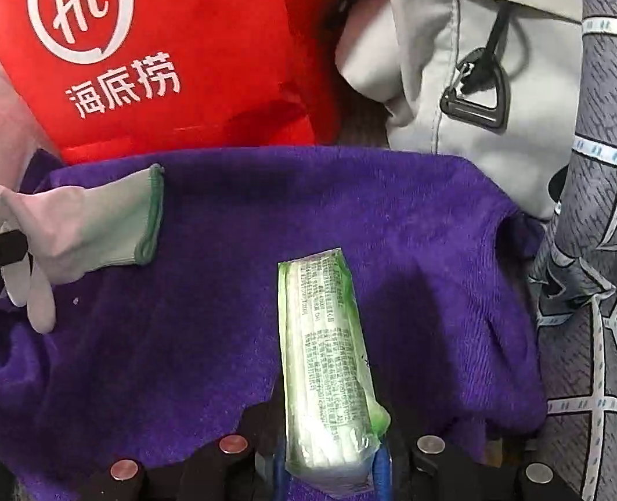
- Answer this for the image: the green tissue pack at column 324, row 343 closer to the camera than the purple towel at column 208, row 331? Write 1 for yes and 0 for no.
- 1
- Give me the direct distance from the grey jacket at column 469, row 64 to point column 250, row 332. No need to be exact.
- 7 in
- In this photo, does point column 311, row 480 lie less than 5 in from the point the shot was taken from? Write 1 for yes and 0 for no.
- 1
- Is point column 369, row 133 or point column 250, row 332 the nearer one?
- Point column 250, row 332
